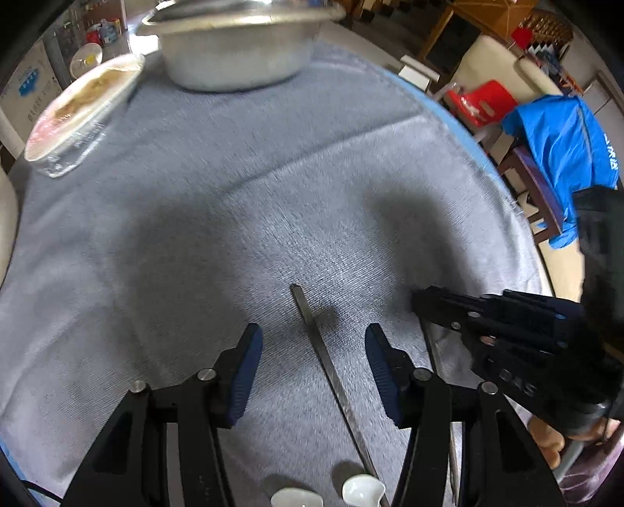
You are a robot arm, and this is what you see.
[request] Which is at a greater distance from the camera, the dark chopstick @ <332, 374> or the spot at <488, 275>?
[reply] the spot at <488, 275>
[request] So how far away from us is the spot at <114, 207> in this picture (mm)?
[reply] 140 mm
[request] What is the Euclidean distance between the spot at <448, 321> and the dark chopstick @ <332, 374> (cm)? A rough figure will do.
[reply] 8 cm
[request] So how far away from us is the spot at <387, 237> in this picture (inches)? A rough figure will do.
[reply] 7 in
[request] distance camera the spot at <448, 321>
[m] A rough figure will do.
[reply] 0.14 m
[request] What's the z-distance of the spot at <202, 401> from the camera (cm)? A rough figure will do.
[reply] 6 cm
